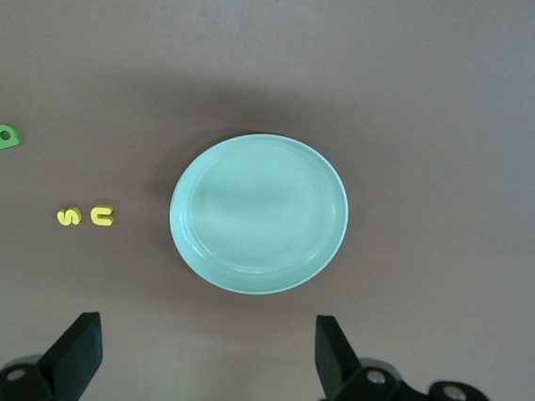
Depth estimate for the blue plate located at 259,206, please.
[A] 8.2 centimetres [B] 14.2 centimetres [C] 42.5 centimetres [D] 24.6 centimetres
C
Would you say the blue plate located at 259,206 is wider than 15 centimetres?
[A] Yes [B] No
A
